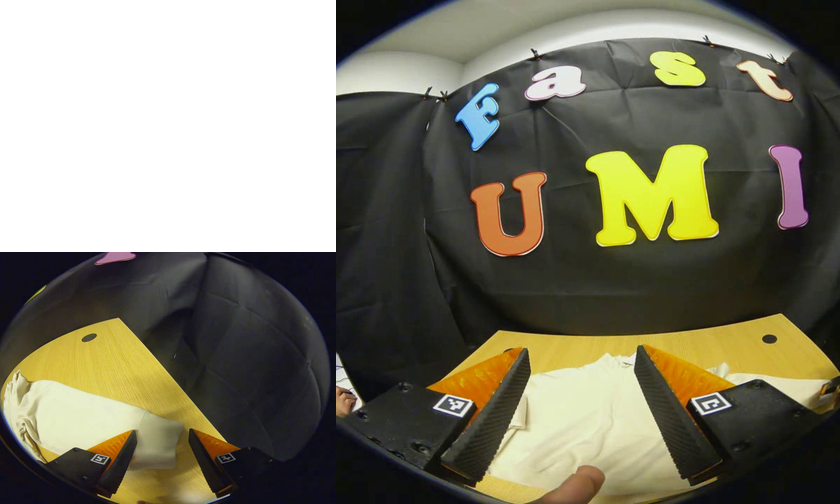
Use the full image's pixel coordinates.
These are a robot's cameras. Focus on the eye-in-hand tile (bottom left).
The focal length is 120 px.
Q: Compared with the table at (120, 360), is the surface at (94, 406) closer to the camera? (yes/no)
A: Yes.
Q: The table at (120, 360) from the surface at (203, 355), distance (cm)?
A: 42.0 centimeters.
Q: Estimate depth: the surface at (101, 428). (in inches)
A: 5.0 inches.
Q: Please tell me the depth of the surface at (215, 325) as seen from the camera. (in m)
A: 0.396 meters.
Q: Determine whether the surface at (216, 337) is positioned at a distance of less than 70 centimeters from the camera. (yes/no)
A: Yes.
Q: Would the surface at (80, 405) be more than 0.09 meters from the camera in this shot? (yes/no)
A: Yes.
